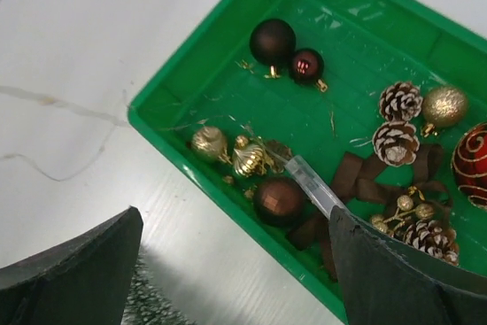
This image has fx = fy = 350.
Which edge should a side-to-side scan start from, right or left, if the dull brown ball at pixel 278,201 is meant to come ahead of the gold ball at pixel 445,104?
left

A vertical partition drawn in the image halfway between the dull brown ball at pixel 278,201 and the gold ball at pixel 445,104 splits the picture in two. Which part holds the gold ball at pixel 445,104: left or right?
right

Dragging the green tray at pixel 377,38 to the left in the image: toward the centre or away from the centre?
toward the centre

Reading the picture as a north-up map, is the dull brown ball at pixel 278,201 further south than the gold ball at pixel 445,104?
yes

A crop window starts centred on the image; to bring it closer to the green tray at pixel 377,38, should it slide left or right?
right

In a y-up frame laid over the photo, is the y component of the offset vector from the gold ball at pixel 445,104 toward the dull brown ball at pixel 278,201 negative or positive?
negative

